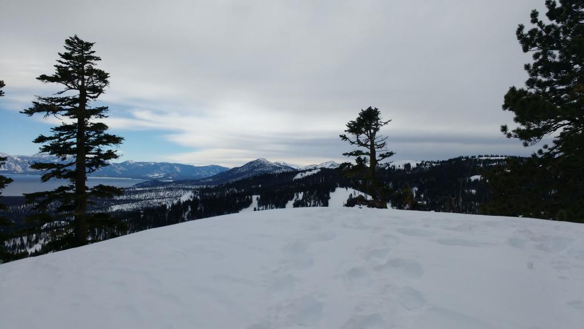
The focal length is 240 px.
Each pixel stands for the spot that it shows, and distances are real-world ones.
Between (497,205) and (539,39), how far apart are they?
8.25 m

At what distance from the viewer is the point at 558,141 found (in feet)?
34.9

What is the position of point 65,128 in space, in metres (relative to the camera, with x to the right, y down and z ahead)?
(-13.59, -2.14, 14.19)

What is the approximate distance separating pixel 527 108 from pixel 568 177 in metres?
3.69

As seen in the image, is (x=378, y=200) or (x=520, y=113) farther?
(x=378, y=200)

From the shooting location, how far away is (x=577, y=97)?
30.2 ft

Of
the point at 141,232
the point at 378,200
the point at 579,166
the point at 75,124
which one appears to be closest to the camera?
the point at 141,232

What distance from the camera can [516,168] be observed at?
11.4 metres

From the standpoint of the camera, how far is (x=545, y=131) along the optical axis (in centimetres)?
1058

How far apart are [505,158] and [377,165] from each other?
30.6 feet

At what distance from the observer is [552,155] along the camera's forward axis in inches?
425

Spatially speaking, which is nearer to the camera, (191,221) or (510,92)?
(191,221)

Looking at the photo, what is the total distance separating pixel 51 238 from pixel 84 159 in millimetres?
4836

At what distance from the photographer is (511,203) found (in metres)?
11.2

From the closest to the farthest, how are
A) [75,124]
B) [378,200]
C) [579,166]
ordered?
[579,166]
[75,124]
[378,200]

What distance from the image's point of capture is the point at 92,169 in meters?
15.1

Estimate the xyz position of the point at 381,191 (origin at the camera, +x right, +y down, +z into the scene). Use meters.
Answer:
(7.52, 2.27, 19.80)

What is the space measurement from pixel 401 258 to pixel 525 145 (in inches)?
424

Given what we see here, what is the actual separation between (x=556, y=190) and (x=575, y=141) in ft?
8.28

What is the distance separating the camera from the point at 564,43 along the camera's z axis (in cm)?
1075

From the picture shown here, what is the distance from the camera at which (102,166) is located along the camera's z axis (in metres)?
16.3

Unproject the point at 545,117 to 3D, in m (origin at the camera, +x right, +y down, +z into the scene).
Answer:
(10.29, -1.89, 9.60)
